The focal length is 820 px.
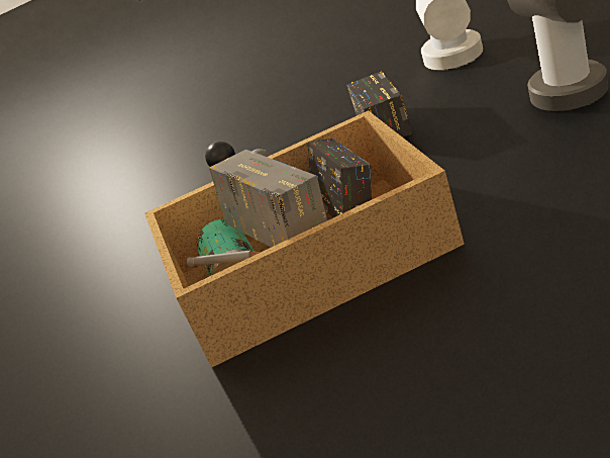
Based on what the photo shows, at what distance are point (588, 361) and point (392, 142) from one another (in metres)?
0.444

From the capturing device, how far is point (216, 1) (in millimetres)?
2567

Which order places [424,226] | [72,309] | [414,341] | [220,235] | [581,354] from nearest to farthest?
[581,354]
[414,341]
[424,226]
[220,235]
[72,309]

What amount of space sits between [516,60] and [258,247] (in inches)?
25.32

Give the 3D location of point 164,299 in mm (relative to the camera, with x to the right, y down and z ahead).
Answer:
(-214, 108, 1248)

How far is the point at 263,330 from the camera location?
3.536ft

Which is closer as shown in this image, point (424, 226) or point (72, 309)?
point (424, 226)

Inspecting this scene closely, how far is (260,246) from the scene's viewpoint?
128.2 centimetres

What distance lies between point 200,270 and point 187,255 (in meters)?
0.031

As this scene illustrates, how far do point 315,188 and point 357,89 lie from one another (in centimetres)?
43.8

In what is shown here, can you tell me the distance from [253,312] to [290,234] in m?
0.114

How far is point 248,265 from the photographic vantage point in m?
1.029

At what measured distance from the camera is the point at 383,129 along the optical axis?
3.981ft

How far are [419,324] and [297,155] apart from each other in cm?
37.1

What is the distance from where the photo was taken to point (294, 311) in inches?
42.57

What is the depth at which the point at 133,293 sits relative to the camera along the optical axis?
129.0 centimetres

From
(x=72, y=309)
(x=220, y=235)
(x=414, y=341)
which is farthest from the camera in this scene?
(x=72, y=309)

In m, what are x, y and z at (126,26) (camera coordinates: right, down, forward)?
(-0.577, -0.654, 2.659)

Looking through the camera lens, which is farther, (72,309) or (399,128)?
(399,128)

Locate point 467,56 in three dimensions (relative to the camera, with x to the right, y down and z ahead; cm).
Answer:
(31.4, -33.4, 158.8)

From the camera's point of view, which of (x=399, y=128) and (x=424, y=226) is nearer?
(x=424, y=226)

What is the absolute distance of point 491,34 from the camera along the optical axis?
1.681 meters

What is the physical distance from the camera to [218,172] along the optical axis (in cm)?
116.3
